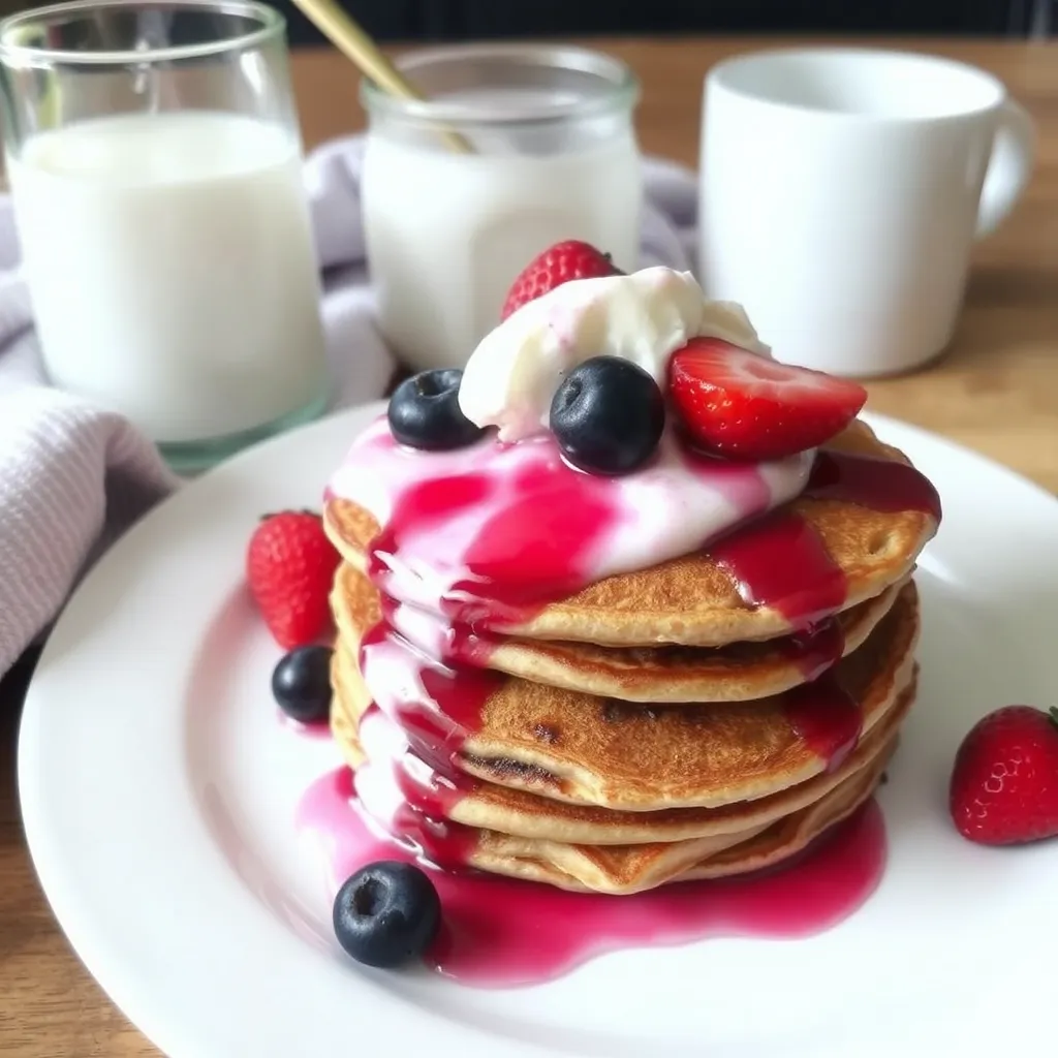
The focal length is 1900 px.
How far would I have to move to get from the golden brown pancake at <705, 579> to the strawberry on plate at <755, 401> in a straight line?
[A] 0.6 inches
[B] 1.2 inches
B
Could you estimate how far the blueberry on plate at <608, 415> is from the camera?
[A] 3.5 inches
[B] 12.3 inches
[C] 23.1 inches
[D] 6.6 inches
B
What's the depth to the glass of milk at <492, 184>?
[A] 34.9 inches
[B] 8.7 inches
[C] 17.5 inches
C
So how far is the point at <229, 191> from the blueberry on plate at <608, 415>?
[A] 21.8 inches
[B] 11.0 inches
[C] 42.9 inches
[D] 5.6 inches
D
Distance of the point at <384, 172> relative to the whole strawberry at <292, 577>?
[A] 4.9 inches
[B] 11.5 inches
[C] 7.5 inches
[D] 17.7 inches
A
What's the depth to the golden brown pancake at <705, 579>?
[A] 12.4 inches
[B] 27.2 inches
A
